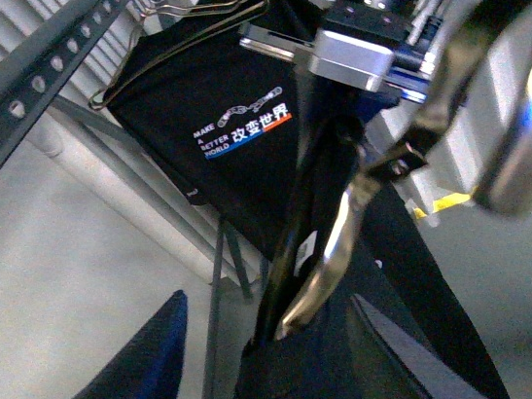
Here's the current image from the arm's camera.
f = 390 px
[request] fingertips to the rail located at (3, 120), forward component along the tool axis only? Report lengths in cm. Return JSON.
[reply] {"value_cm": 30.1}
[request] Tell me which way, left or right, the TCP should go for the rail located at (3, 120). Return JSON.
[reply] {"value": "left"}
